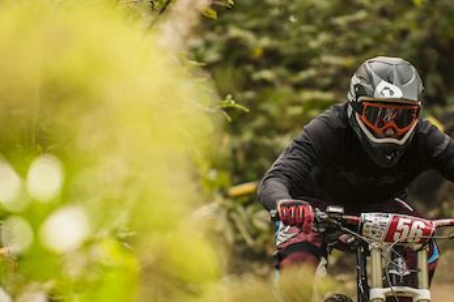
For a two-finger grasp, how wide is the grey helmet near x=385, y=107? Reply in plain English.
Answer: 0.21 meters
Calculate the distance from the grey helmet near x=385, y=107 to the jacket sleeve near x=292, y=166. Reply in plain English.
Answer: Somewhere around 0.34 meters.
